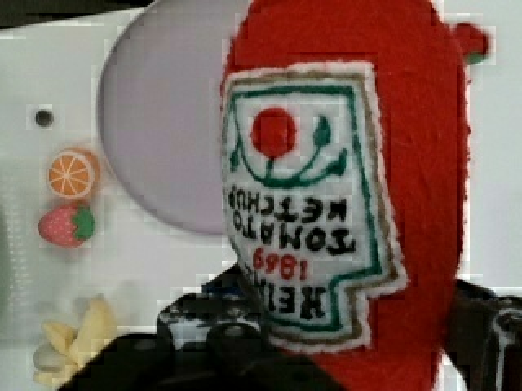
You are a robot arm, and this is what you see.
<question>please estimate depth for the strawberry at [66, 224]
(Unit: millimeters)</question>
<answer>460mm</answer>
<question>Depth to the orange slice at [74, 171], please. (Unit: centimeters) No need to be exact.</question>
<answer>47cm</answer>
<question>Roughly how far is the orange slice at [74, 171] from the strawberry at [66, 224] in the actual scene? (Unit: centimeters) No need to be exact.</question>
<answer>5cm</answer>
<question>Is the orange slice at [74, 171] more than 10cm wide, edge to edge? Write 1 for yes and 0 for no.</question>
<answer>0</answer>
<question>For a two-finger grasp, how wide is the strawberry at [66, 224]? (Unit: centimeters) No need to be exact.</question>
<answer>5cm</answer>
